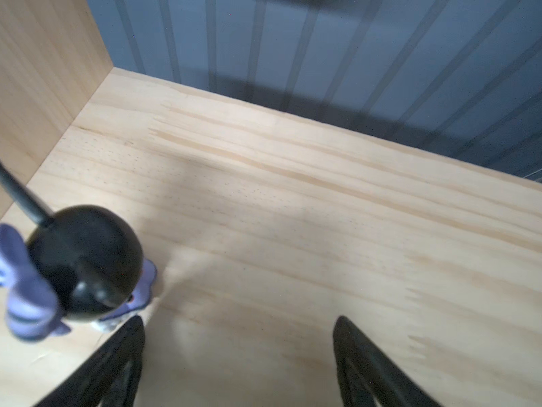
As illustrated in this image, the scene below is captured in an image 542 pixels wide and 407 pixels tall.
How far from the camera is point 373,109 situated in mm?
346

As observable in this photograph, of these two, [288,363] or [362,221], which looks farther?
[362,221]

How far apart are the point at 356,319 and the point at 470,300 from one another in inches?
2.42

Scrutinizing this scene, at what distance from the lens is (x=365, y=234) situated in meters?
0.13

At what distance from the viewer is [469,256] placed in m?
0.14

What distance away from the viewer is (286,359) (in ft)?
0.34

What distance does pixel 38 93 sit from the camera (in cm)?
10.0

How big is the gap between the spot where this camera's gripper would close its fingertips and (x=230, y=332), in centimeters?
0.9

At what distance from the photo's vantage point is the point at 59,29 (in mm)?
102

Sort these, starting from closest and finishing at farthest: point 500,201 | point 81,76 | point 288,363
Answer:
point 288,363 → point 81,76 → point 500,201

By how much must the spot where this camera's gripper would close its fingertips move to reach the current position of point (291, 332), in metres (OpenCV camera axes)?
(0.023, 0.006, 0.012)

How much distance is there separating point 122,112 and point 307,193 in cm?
12.6

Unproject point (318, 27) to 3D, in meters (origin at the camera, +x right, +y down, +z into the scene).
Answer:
(0.051, -0.184, 0.260)

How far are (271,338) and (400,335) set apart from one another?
6.0 cm

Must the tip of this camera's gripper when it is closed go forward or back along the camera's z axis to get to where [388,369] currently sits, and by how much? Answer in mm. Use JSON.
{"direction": "back", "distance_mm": 23}

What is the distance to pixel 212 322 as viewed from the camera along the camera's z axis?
10.1cm

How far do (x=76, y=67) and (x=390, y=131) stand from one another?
1.293 ft

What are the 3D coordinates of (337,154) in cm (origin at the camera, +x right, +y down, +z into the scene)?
(4.1, -3.0, 15.3)

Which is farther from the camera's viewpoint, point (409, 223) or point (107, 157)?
point (409, 223)

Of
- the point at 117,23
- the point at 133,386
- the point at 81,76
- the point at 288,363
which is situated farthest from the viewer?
the point at 117,23

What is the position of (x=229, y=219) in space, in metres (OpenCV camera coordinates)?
(-0.023, 0.008, 0.121)

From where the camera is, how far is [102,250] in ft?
0.21

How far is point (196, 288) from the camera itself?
4.12 inches

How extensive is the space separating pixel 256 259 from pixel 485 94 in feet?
1.19

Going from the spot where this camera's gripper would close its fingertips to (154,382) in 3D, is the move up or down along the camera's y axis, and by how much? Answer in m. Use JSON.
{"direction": "down", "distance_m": 0.019}

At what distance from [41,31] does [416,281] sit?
0.22m
